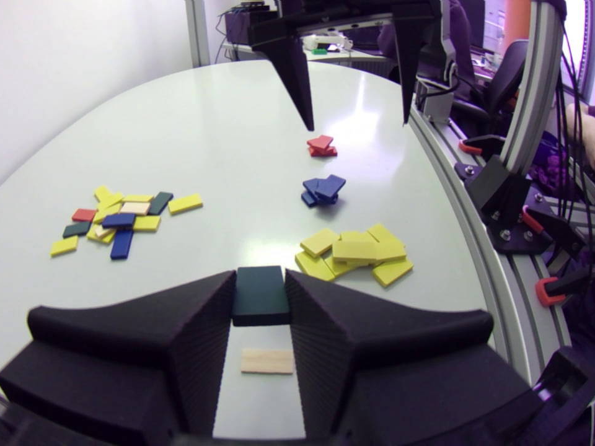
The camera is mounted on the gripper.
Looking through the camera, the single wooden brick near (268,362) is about 0.20 m away.
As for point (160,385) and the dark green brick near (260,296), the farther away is the dark green brick near (260,296).
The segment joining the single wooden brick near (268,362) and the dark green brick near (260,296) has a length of 0.09 m.
